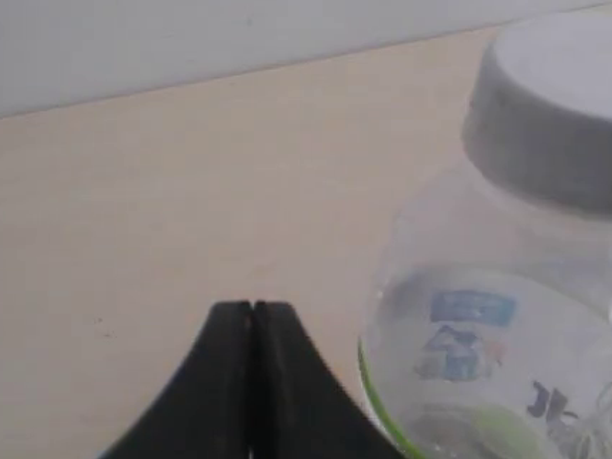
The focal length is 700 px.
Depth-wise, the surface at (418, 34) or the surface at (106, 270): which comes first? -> The surface at (106, 270)
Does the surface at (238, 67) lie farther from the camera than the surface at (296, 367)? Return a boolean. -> True
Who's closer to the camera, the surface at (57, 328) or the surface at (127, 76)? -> The surface at (57, 328)
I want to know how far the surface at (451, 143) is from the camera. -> Approx. 19.3 inches
